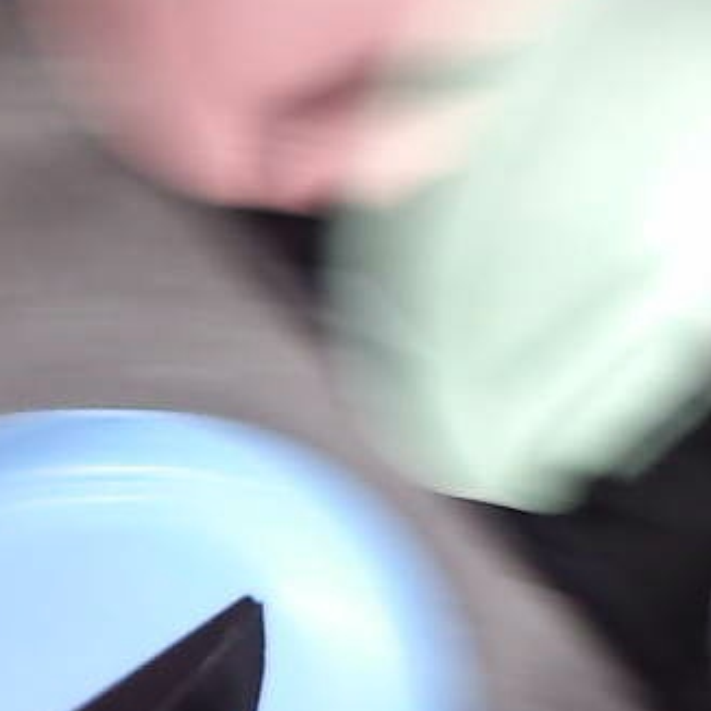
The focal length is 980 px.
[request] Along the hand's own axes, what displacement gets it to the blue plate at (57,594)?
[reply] 12.7 cm left, 8.9 cm down and 14.6 cm forward.
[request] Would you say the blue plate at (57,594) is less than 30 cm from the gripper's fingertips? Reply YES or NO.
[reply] YES.
